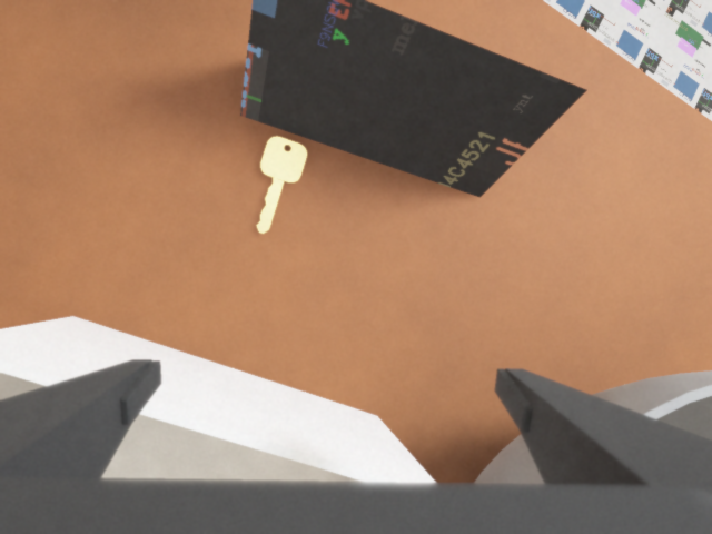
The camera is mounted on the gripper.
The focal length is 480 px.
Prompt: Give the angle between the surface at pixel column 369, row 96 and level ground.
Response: about 69°

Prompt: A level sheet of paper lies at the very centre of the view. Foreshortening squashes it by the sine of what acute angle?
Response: about 79°

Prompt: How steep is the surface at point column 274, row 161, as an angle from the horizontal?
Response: about 0°

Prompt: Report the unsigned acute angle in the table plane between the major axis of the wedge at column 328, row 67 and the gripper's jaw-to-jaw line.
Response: about 14°

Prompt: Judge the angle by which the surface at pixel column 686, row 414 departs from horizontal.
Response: about 58°

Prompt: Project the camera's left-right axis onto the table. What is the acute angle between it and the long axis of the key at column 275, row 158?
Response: about 73°

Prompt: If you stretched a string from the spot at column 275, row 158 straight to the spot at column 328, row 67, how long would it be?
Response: about 6.0 centimeters

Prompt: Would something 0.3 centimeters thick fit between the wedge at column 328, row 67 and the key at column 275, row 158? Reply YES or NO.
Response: YES

